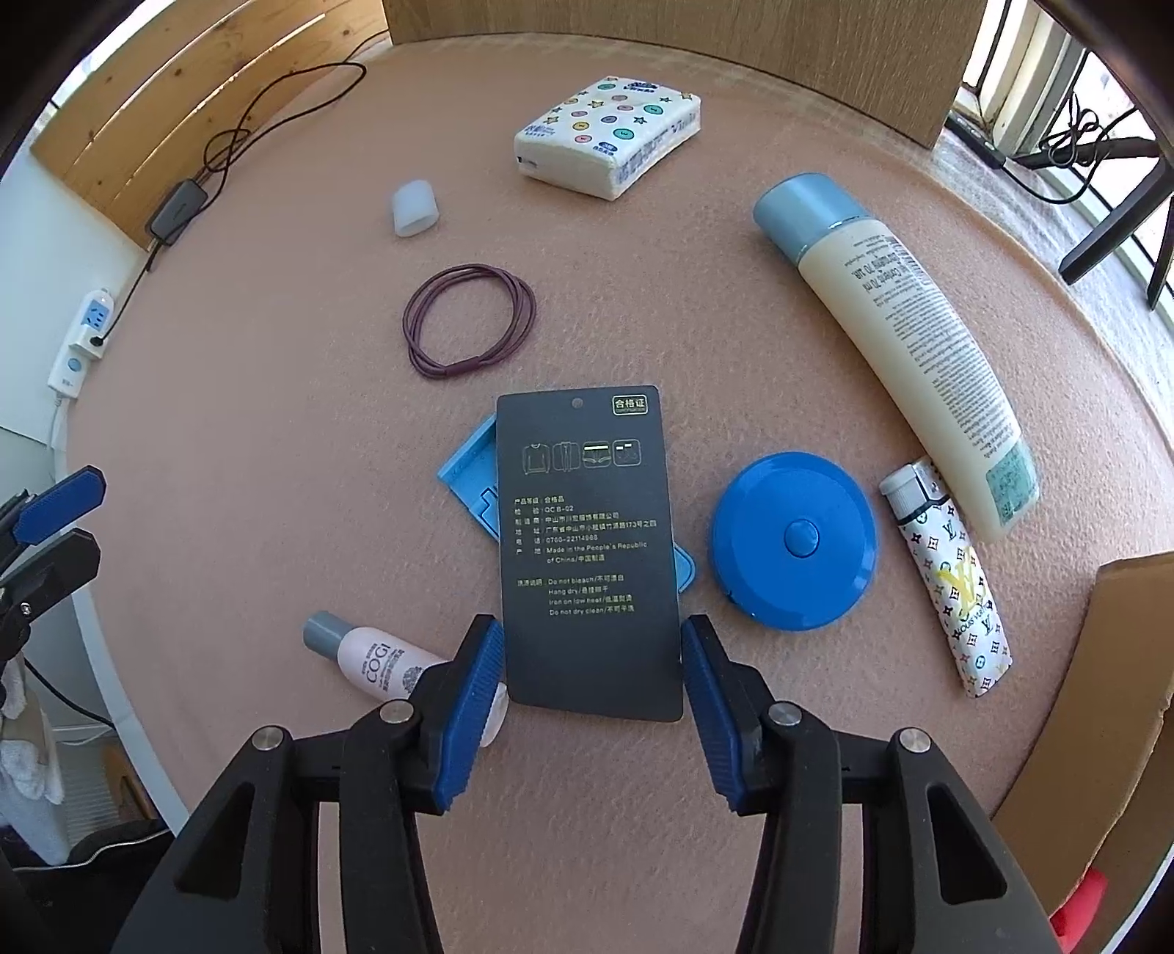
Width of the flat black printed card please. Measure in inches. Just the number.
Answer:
1.9
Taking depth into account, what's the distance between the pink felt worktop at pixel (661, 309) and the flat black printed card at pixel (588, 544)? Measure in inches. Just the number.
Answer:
3.4
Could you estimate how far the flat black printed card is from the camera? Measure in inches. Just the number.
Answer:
4.9
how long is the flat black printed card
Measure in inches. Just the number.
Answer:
3.8
